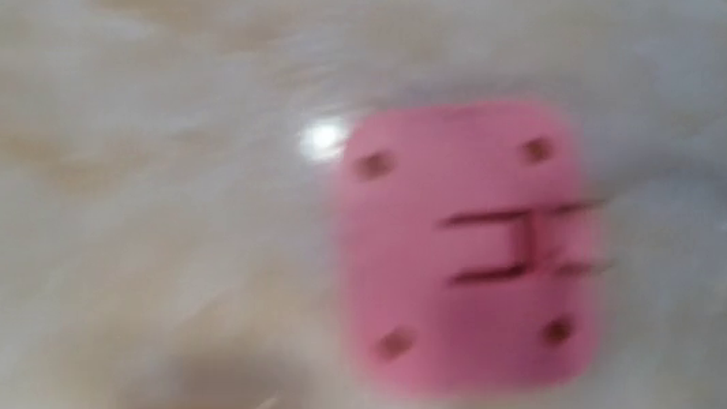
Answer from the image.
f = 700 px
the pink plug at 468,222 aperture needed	62 millimetres
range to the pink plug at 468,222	149 millimetres
